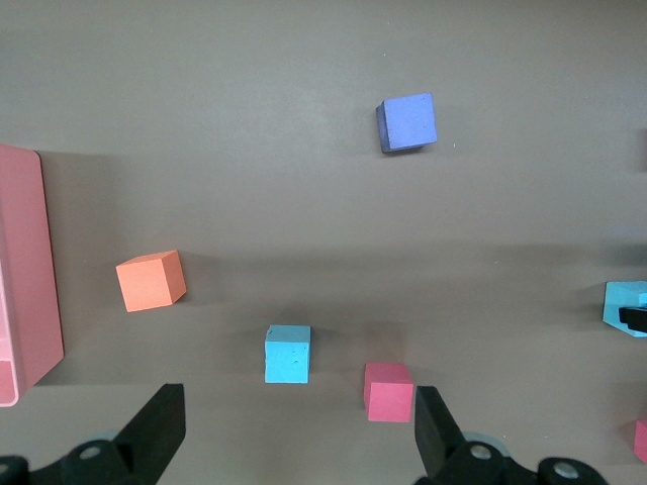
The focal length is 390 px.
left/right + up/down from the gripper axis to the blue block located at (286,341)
4.3 cm left; 9.2 cm down
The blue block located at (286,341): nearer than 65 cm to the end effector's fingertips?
Yes
